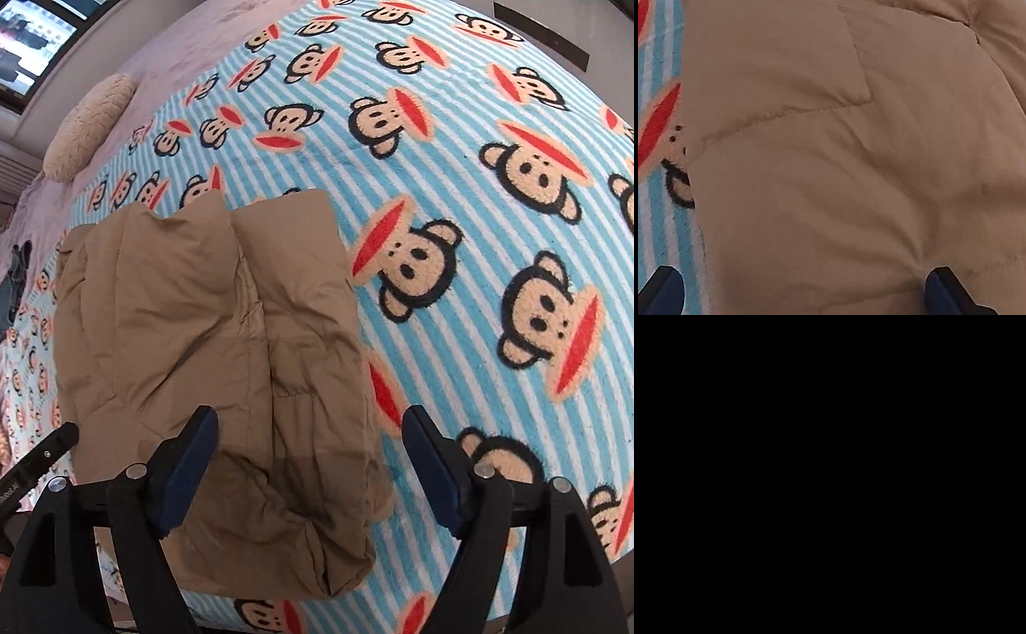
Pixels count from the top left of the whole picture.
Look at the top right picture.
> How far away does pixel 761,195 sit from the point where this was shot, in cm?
12.2 centimeters
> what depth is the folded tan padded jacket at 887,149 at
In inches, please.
5.0 inches
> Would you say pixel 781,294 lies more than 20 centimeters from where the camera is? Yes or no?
No
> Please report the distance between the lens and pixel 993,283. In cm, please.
12.1 centimeters
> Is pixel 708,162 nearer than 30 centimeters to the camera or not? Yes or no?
Yes
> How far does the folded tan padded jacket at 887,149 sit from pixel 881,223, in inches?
1.0 inches
